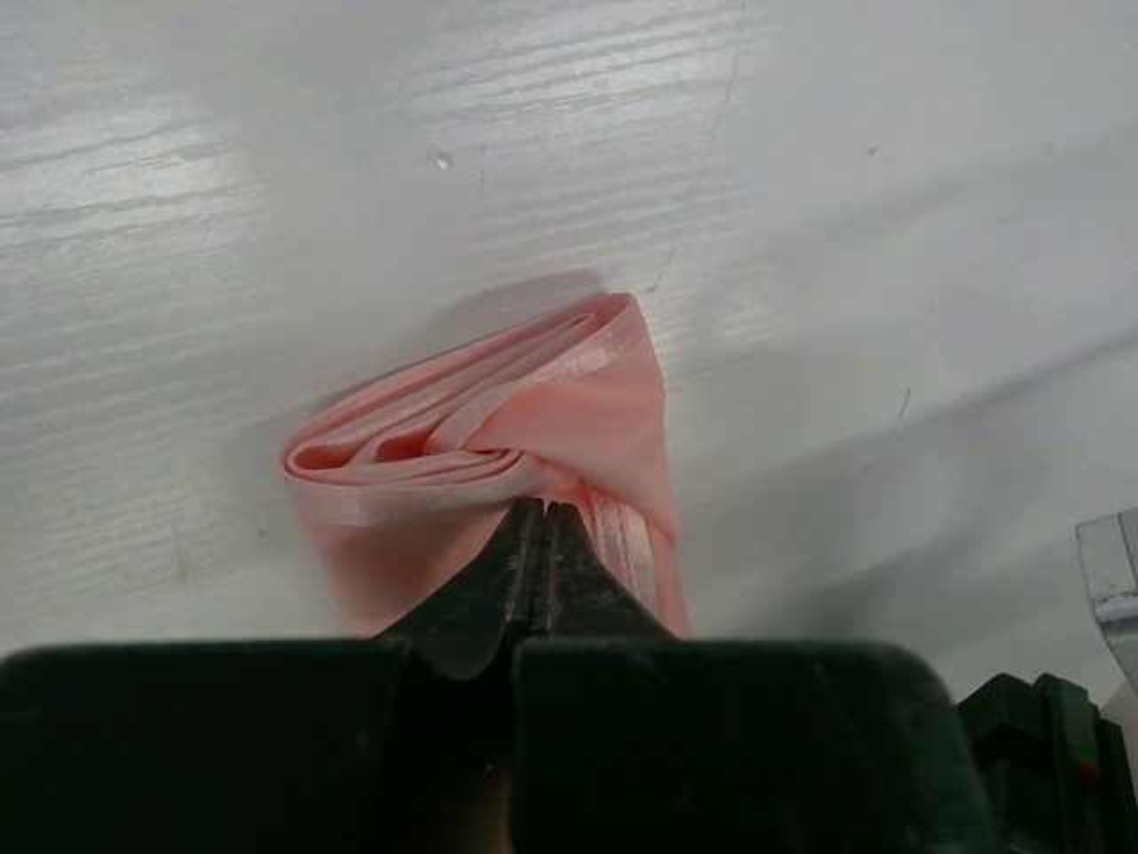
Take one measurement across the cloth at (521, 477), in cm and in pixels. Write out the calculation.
Real span ~ 9.1 cm
Edges: (293, 503), (666, 462)
Span in pixels = sqrt((666 - 293)**2 + (503 - 462)**2) = 375 px
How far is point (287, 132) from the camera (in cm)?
13.2
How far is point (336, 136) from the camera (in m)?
0.135
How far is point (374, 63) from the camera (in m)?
0.133
